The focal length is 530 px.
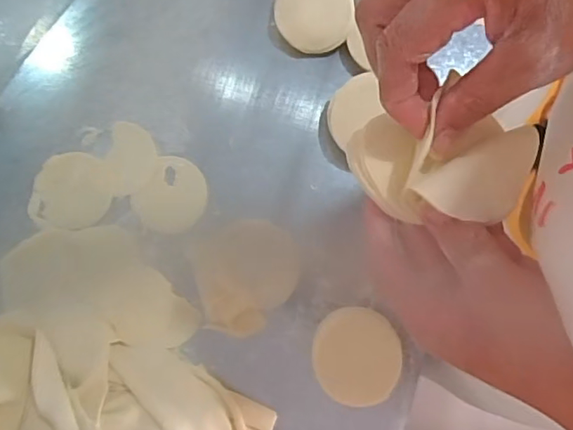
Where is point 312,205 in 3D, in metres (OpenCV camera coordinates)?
(0.029, -0.010, 0.575)

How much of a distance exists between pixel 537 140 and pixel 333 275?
0.987 ft

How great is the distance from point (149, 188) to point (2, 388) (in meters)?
0.243

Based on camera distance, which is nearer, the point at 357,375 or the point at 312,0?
the point at 357,375

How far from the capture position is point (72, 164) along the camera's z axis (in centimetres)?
58.7

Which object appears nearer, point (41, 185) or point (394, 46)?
point (394, 46)

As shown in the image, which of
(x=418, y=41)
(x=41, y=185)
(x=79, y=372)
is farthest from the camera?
(x=41, y=185)

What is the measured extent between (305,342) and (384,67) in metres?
0.368

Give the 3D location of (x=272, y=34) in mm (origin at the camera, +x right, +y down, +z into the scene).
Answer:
(-17, -212, 618)

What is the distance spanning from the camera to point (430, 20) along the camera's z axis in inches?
9.04

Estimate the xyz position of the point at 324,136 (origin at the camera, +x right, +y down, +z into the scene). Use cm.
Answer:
(4.3, -8.8, 59.3)

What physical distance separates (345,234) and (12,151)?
15.15 inches

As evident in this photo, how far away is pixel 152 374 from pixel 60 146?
0.276 meters

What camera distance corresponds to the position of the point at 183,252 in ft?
1.868

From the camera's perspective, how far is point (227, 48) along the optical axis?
61.3 cm

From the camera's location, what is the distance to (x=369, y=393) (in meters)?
0.523

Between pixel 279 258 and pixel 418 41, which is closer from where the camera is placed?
pixel 418 41

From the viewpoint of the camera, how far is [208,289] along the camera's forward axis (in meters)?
0.560

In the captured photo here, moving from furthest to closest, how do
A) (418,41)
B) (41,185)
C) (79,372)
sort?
(41,185) → (79,372) → (418,41)

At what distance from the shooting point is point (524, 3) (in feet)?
0.712

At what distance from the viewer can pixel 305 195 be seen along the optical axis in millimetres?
577

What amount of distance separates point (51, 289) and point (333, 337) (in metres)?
0.303

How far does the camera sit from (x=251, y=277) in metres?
0.561
